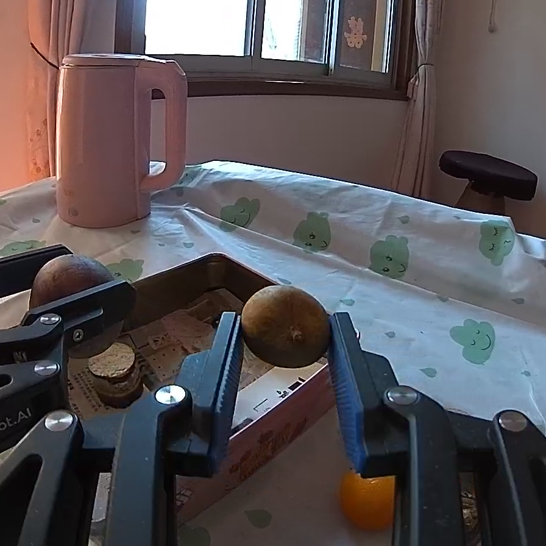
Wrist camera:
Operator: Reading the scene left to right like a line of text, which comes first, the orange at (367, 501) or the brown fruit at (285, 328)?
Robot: The brown fruit.
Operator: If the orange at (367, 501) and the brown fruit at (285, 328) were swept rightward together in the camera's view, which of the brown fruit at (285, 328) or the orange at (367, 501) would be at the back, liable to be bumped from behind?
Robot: The brown fruit.
